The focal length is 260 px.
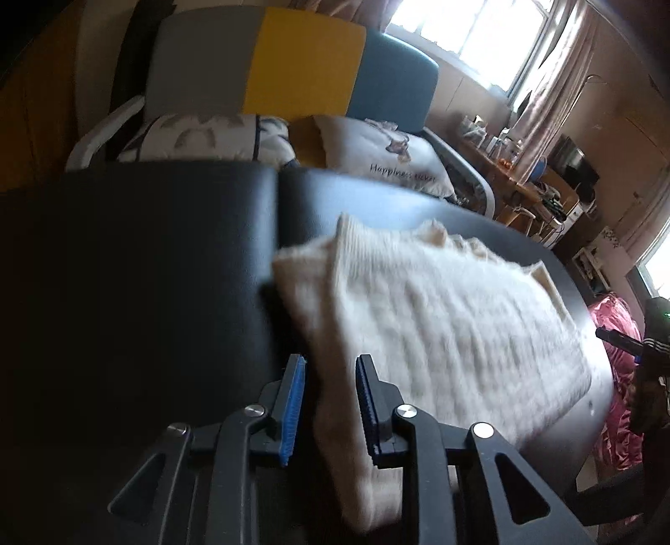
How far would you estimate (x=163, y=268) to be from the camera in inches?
7.98

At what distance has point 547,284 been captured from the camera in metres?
0.34

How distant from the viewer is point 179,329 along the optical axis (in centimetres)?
17.7

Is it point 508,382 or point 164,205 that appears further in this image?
point 164,205

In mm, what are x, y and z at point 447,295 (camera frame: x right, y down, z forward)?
(106, 3, 219)

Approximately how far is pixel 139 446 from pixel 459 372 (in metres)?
0.24

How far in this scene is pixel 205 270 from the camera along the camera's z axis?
21.5cm

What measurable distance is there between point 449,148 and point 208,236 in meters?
1.01

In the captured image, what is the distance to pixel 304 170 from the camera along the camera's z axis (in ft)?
1.20

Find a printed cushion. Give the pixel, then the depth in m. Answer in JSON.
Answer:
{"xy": [390, 164], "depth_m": 0.753}

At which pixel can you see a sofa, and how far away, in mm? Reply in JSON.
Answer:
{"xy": [302, 71], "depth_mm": 646}

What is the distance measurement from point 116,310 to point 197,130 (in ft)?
2.00

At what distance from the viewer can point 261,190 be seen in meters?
0.30

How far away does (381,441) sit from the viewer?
7.3 cm

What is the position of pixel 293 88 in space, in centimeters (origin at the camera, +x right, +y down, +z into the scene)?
(-13.2, -71.5, 68.8)

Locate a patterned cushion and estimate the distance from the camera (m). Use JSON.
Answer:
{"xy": [197, 138], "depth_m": 0.520}

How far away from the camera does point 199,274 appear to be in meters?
0.21

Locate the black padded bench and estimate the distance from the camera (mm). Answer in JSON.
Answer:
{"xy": [147, 273], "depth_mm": 194}

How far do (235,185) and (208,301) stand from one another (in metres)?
0.18

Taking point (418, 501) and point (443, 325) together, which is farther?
point (443, 325)

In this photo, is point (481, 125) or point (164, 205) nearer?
point (164, 205)
